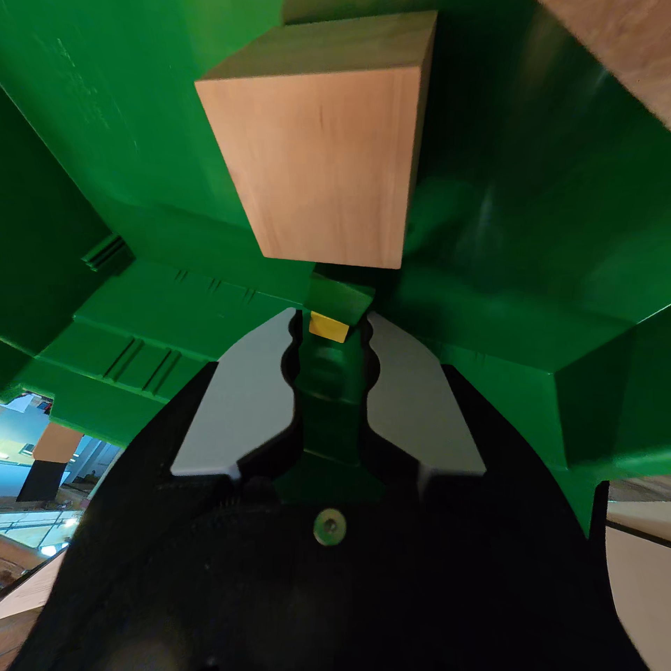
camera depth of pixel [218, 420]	7 centimetres
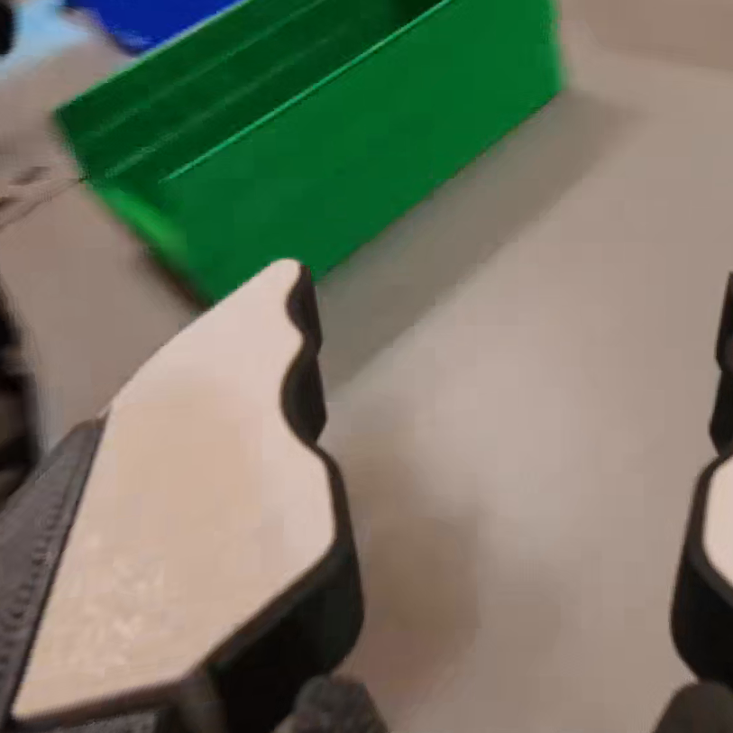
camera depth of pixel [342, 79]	38 centimetres
